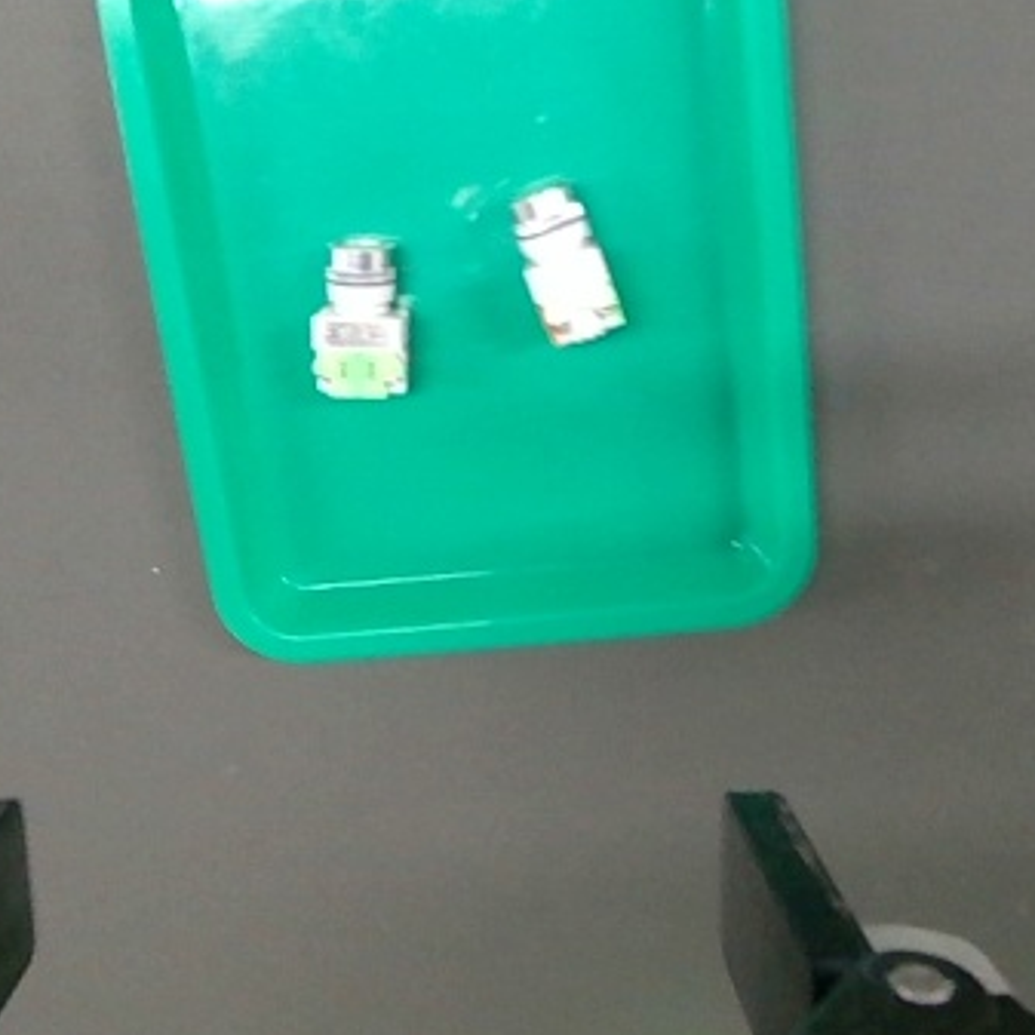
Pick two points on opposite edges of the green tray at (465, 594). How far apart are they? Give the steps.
Real span ≈ 26.6 cm
Edge pixels: (153, 299), (799, 196)
Span in pixels = √((799 - 153)² + (299 - 196)²) = 654 px
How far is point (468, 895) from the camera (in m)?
0.599
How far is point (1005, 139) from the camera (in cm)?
48.1
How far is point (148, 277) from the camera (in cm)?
49.6
